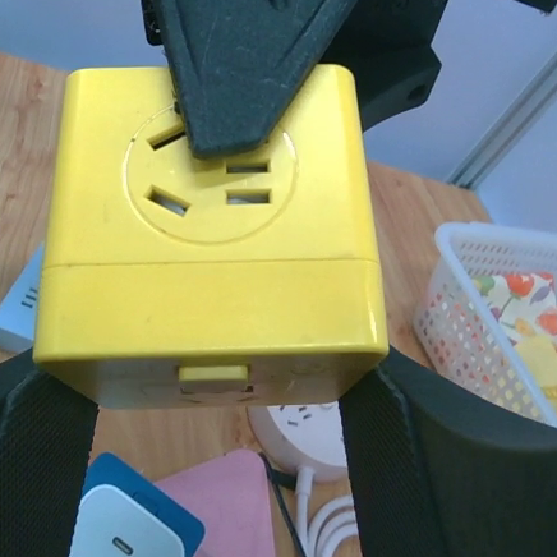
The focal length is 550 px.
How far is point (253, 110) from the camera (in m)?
0.096
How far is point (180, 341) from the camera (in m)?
0.086
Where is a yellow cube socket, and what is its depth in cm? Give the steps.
Location: (211, 305)
Edge pixels: (47, 239), (374, 234)
Apparent span = √((374 − 47)² + (239 − 234)²) = 327 px
Physical span ≈ 5.5 cm
Distance = focal length × physical span ÷ apparent span = 550 × 5.5 ÷ 327 = 9.3 cm
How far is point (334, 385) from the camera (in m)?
0.108
